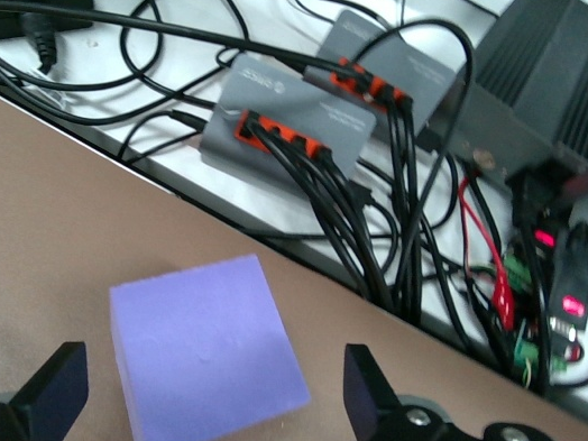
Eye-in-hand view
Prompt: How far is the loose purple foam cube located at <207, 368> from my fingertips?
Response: 1.1 cm

